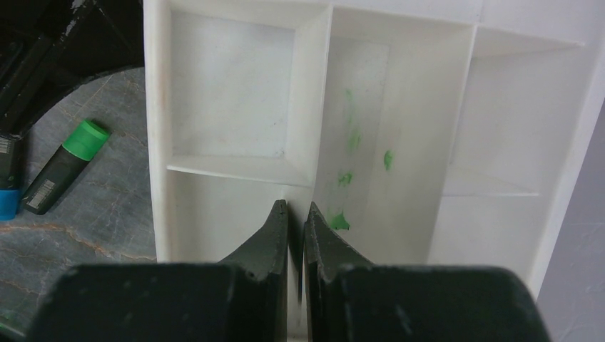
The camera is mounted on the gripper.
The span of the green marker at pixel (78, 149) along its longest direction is 10.8 cm.
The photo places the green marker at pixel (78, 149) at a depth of 29.3 cm.
